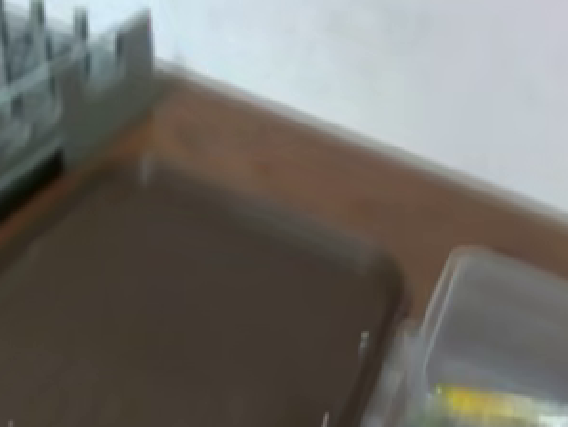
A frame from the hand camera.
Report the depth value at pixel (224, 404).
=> Pixel (224, 404) sits about 40.6 cm away.
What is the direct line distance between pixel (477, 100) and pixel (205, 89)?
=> Roughly 29.7 cm in a straight line.
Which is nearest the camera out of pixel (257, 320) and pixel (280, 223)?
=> Pixel (257, 320).
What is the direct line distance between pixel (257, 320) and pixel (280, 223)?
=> Looks like 11.2 cm.
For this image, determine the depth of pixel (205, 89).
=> Estimated at 71.6 cm.
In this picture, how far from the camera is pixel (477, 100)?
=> Somewhere near 60.4 cm.
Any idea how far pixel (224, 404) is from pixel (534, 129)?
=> Around 39.2 cm.
